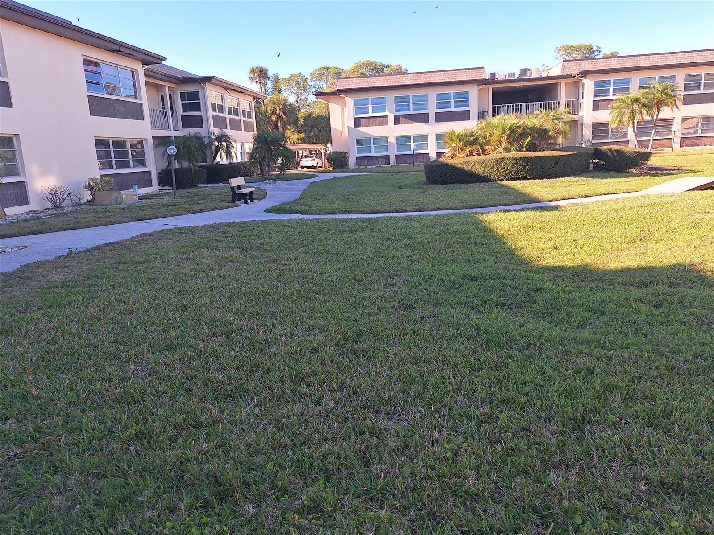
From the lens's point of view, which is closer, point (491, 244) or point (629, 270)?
point (629, 270)

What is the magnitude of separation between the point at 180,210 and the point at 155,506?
11.6 metres

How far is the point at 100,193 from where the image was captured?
1620cm

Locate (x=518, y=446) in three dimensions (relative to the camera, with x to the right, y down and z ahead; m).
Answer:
(0.84, 0.93, 2.57)

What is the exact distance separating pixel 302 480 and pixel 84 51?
62.7ft

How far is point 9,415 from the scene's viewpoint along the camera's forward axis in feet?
10.0

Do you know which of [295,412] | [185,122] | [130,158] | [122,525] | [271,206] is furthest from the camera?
[185,122]

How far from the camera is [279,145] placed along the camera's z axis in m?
25.1

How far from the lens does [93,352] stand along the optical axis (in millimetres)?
3916

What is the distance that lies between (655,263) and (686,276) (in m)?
0.62

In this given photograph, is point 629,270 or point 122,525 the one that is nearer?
point 122,525

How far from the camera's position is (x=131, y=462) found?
259 cm

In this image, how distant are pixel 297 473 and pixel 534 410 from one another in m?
1.42

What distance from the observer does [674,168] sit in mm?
20125

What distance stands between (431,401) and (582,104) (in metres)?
37.2

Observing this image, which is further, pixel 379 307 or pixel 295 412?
pixel 379 307

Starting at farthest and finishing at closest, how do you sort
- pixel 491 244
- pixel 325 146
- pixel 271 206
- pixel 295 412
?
1. pixel 325 146
2. pixel 271 206
3. pixel 491 244
4. pixel 295 412

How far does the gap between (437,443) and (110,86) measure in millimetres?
20308

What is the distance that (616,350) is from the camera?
141 inches

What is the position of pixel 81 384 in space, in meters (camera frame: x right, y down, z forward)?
(-1.90, 0.81, 3.40)

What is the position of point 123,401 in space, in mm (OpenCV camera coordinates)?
(-1509, 869, 3180)

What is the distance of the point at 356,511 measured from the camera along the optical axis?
87.4 inches

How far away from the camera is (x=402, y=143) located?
3556 centimetres
